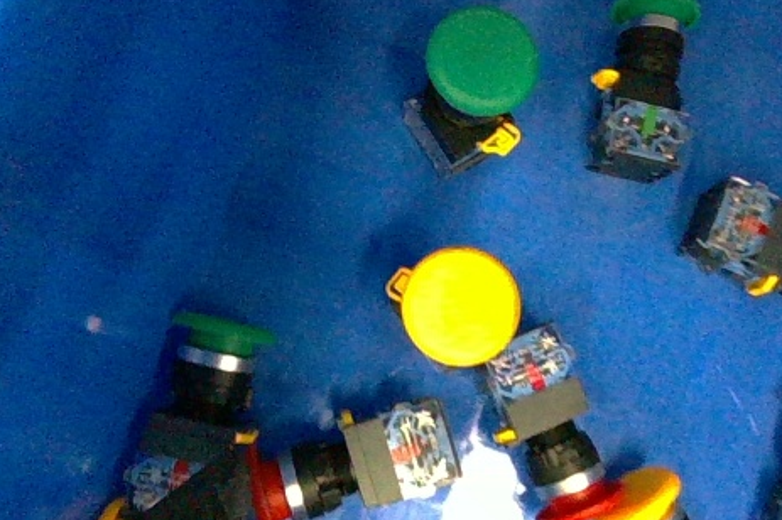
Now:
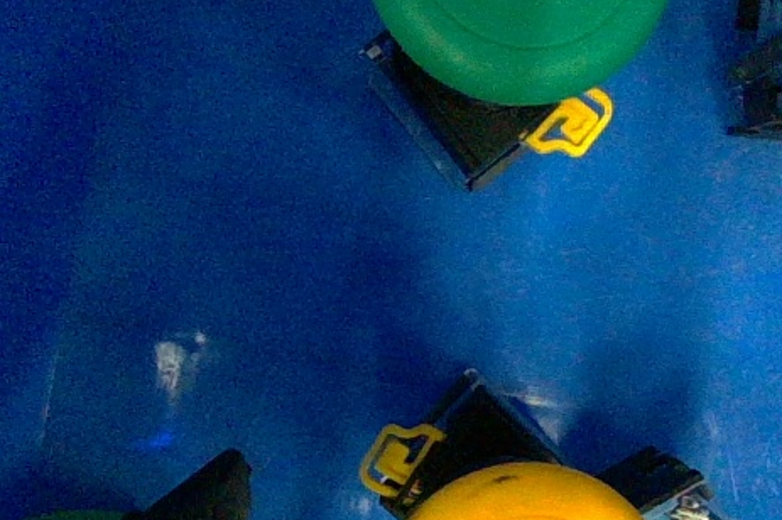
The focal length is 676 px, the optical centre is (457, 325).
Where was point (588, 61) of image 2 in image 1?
[503, 106]
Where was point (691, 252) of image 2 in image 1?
[564, 226]
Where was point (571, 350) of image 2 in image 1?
hidden
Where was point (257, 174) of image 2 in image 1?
[341, 158]
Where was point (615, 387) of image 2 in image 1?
hidden
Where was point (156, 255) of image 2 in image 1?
[284, 192]
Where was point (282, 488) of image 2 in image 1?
[334, 322]
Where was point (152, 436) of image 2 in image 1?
[268, 284]
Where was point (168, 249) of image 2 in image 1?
[290, 189]
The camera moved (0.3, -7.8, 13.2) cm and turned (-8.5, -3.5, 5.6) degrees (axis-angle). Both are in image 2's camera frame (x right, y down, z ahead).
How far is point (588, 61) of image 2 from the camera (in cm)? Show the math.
In image 1: (503, 106)
Lens distortion: small
Without the rotation = (503, 106) rotated by (8.5, 3.5, -5.6) degrees = (521, -19)
Parallax in y = -19 − 61 = -80 px
Pixels from centre = -19 − 325 = -344 px
Depth = (focal length × move down − pixels from centre × move ahead) / parallax = (676 × (-7.8) − (-344) × 13.2) / (-80) = (-5272.8 − (-4540.8)) / (-80) = -732 / (-80) = 9.2 cm
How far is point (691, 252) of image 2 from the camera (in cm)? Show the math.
In image 1: (564, 226)
Lens distortion: small
Without the rotation = (564, 226) rotated by (8.5, 3.5, -5.6) degrees = (596, 106)
Parallax in y = 106 − 252 = -146 px
Pixels from centre = 106 − 325 = -219 px
Depth = (focal length × move down − pixels from centre × move ahead) / parallax = (676 × (-7.8) − (-219) × 13.2) / (-146) = (-5272.8 − (-2890.8)) / (-146) = -2382 / (-146) = 16.3 cm
